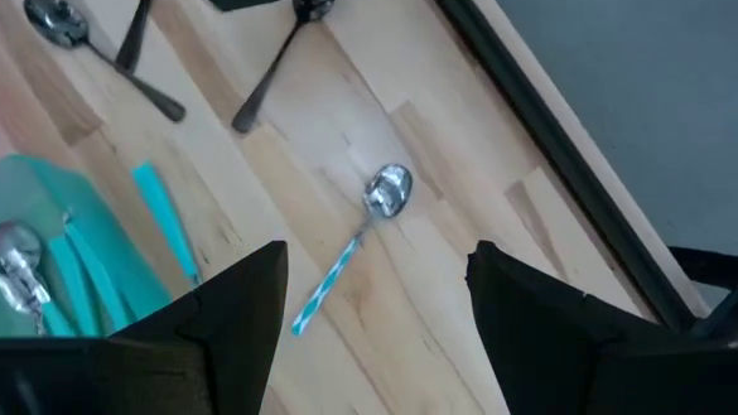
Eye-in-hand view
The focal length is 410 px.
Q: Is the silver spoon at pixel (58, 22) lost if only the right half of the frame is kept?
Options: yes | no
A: yes
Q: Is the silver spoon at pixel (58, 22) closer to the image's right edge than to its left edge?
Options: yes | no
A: no
